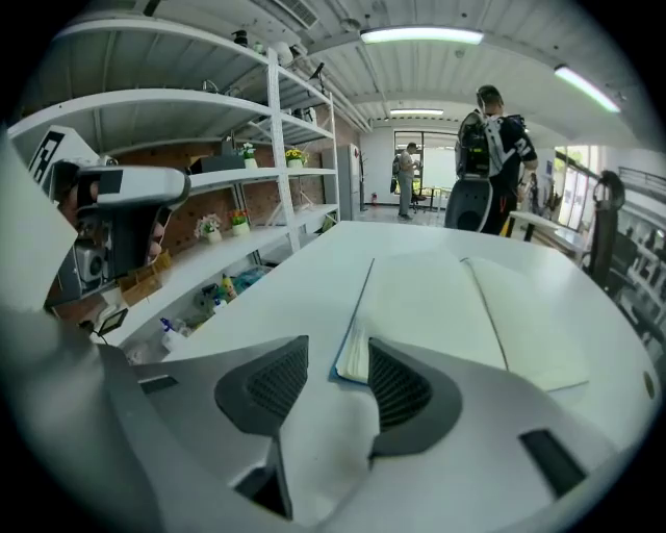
Give me the depth of the spot at (278, 145).
A. 8.4 in B. 34.4 in C. 17.0 in D. 69.6 in
B
Give me the depth of the notebook seen at (447, 312).
A. 5.8 in B. 10.5 in
A
Give me the depth of the spot at (377, 292).
A. 12.7 in B. 7.7 in
B
Give me the depth of the spot at (426, 296).
A. 7.0 in B. 3.9 in C. 2.2 in
A
Give me the depth of the spot at (313, 397).
A. 7.2 in B. 3.8 in
B
Give me the depth of the spot at (215, 265).
A. 47.4 in B. 26.8 in C. 83.8 in
B
how far past the spot at (283, 320) is the spot at (330, 274), depth-wise
A. 1.4 in B. 2.1 in C. 4.5 in D. 3.1 in
D
